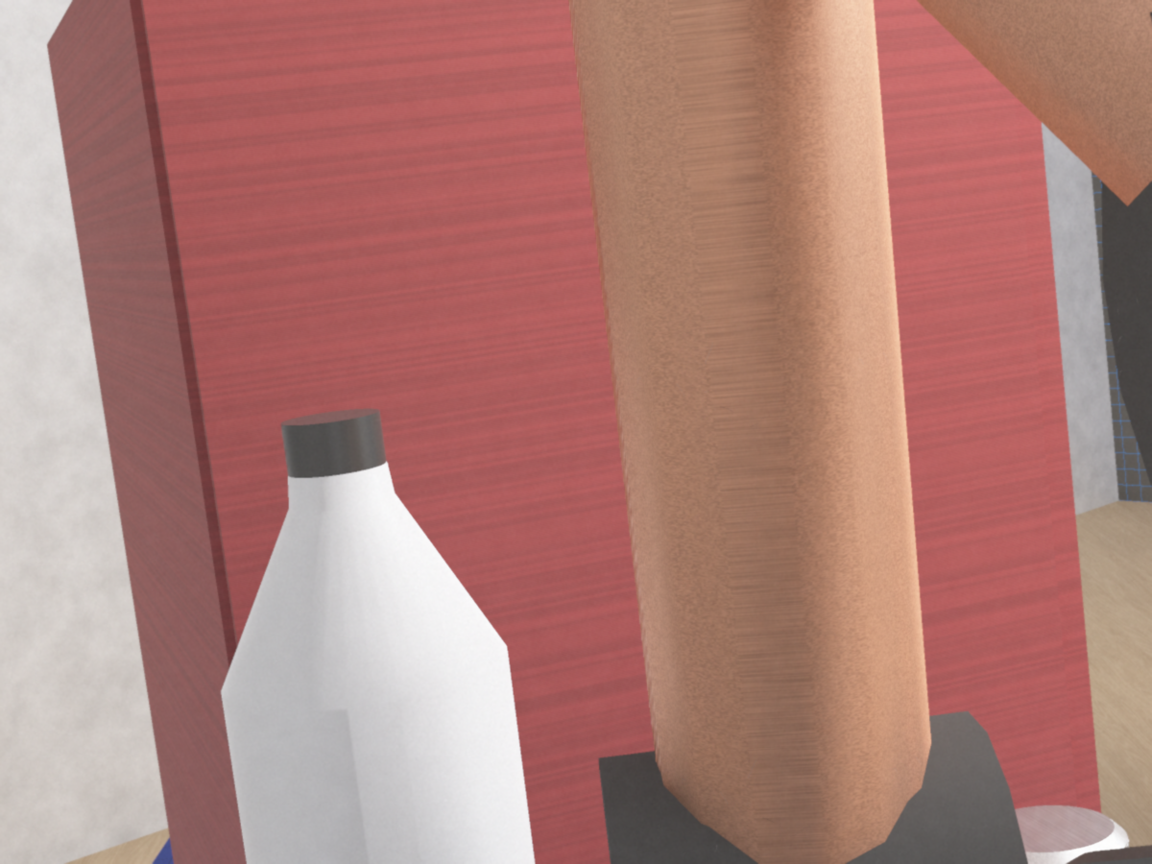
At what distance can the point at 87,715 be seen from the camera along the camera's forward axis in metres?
3.008

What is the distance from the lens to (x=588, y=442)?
64.7 centimetres

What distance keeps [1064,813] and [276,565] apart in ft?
0.961

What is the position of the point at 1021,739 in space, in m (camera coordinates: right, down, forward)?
(0.173, 0.119, 0.717)

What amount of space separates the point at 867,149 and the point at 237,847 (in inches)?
14.74

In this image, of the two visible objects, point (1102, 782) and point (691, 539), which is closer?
point (691, 539)

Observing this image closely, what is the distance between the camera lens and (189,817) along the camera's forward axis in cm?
83.6

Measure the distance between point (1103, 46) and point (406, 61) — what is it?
13.17 inches

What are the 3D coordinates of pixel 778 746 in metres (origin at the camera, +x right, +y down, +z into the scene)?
(0.050, 0.078, 0.458)

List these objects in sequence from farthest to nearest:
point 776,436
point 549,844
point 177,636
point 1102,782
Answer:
point 1102,782 > point 177,636 > point 549,844 > point 776,436

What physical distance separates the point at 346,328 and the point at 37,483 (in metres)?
2.459

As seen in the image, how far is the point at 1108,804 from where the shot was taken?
2687mm

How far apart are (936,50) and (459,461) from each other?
0.233m

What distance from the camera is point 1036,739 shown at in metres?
0.720

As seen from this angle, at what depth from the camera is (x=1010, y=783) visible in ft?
2.353

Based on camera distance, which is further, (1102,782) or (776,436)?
(1102,782)

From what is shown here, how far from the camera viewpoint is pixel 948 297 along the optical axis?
0.690 m

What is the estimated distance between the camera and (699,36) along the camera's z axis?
0.419 metres

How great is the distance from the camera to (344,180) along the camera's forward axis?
61.1 cm

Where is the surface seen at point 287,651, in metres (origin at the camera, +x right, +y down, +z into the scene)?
(-0.084, 0.064, 0.537)

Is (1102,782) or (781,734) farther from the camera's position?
(1102,782)

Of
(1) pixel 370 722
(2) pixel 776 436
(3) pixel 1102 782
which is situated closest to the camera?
(2) pixel 776 436

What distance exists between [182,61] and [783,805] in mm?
304
